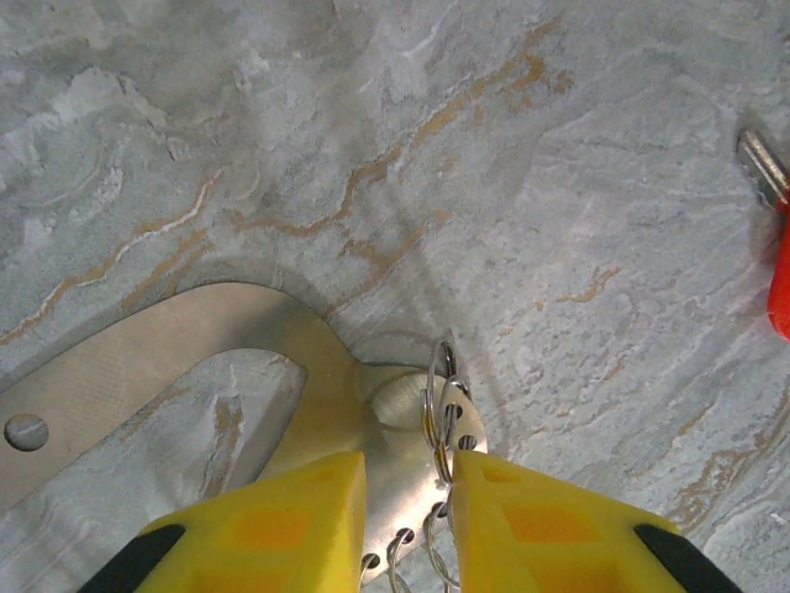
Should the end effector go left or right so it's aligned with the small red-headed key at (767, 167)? Going by the photo, right.
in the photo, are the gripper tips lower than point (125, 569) No.
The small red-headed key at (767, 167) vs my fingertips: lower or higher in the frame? In the frame, the small red-headed key at (767, 167) appears higher than the fingertips.
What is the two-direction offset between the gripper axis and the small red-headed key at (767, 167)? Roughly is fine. Shift 0.08 m to the right and 0.05 m up.
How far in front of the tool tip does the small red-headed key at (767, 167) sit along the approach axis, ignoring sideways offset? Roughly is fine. Close to 0.04 m.
